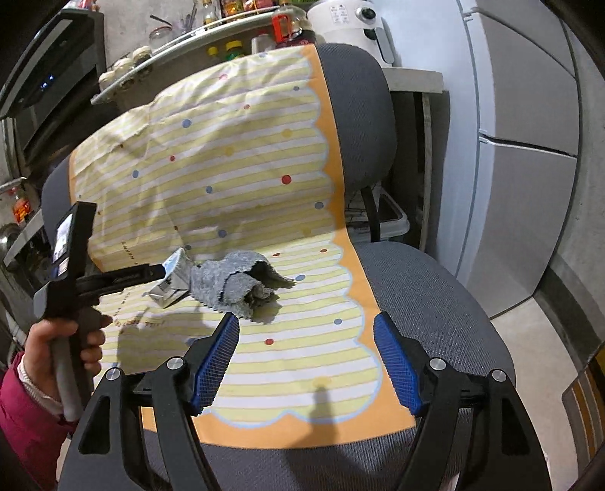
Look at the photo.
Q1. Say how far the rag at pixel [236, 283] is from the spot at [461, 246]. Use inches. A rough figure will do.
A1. Approx. 21 inches

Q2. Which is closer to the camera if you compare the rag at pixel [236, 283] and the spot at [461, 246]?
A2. The rag at pixel [236, 283]

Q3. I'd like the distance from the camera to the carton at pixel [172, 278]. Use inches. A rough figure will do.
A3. Approx. 12 inches

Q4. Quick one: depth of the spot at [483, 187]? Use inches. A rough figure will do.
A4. Approx. 14 inches

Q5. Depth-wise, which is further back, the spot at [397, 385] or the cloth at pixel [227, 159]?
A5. The cloth at pixel [227, 159]

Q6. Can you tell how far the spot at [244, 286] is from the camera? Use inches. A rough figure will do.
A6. Approx. 10 inches

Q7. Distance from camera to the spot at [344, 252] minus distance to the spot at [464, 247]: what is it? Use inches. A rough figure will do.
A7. Approx. -4 inches

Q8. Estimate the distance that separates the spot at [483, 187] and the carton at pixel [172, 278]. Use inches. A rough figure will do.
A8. Approx. 23 inches

